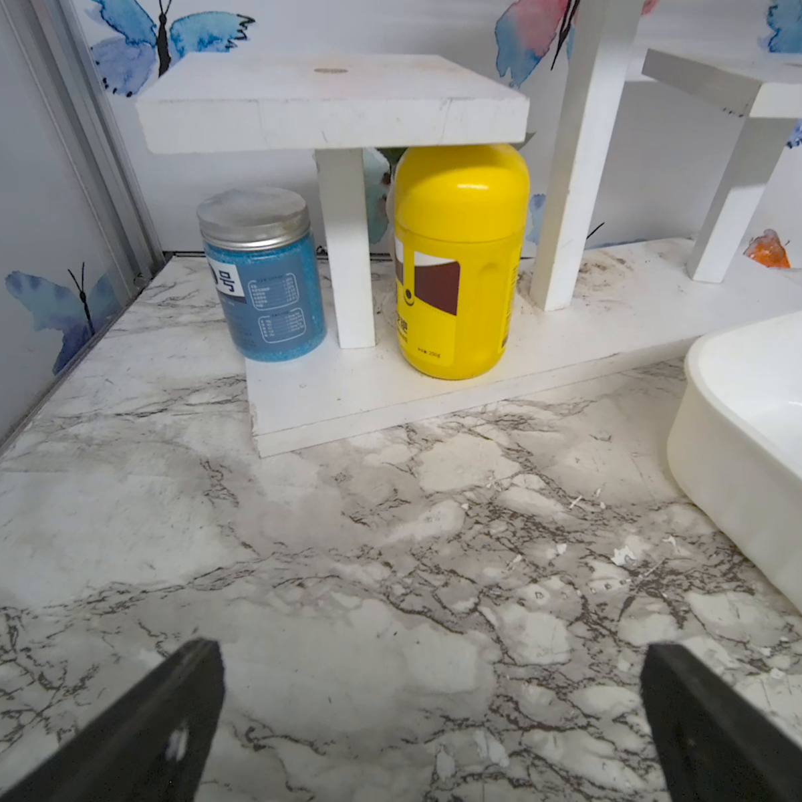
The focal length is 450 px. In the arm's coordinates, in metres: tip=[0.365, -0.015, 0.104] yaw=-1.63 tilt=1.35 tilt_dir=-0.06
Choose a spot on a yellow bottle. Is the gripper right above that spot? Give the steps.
Yellow bottle: pixel (458, 188)
Spot straight below the gripper: (422, 790)
Offset right in the picture ≈ 0.010 m
Offset up in the picture ≈ 0.183 m
Picture right, in the arm's axes = (cos(yaw), sin(yaw)) = (cos(-1.63), sin(-1.63)) = (-0.059, -0.998)
Picture up, in the arm's axes = (-sin(yaw), cos(yaw)) = (0.998, -0.059)
Move = offset right × picture right + offset up × picture up = 0.010 × (-0.059, -0.998) + 0.183 × (0.998, -0.059) = (0.182, -0.021) m
Goal = tip + move = (0.365, -0.015) + (0.182, -0.021) = (0.547, -0.036) m
Distance to move = √(0.182² + (-0.021)²) = 0.183 m
Lined up (within 0.02 m)? 0.183 ≥ 0.02, so no
